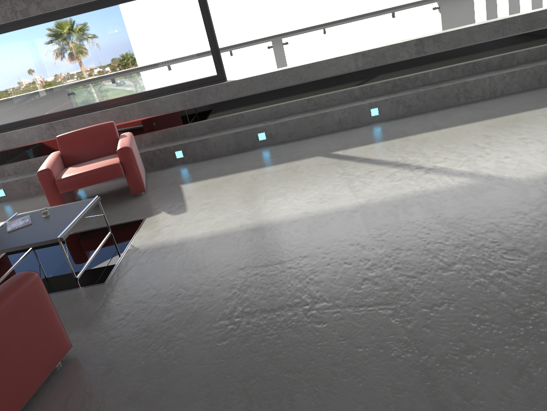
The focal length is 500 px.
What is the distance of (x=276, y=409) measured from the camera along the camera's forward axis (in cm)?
253

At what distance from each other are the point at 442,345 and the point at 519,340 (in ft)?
1.26

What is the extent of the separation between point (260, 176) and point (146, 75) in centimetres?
280

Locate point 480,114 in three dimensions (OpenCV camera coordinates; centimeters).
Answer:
(266, -117, 641)

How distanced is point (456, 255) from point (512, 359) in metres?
1.07

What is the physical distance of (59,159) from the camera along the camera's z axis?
21.6 feet

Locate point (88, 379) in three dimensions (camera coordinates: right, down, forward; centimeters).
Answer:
(-116, 109, 310)

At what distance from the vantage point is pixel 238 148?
24.1ft

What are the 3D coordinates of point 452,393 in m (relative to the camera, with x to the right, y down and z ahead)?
(0.86, 0.90, 2.38)

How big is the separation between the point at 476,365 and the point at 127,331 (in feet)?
7.54

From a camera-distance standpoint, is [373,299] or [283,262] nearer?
[373,299]

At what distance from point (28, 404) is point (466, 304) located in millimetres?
2711

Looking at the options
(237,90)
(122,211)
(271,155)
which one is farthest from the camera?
(237,90)

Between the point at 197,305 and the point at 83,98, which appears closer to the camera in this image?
the point at 197,305

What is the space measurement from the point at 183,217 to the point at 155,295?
156 cm

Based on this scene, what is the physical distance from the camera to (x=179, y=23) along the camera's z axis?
23.7ft

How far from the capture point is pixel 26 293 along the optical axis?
120 inches

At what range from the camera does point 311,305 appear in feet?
10.9

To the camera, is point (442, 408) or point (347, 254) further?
point (347, 254)

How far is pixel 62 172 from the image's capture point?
251 inches

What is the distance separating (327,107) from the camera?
7.38 meters

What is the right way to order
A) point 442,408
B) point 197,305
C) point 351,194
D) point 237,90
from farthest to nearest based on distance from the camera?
1. point 237,90
2. point 351,194
3. point 197,305
4. point 442,408

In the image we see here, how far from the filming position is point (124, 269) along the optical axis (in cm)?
447
